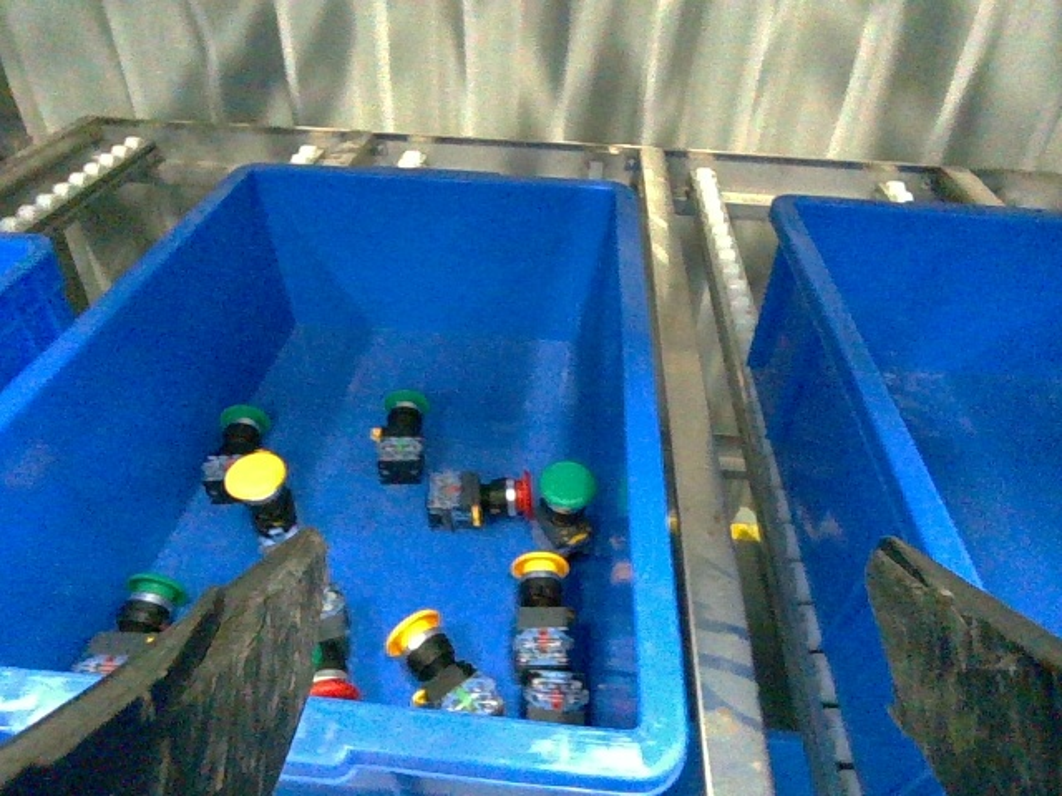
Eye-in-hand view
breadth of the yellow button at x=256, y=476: 1.6 inches
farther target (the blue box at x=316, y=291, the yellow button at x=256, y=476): The blue box
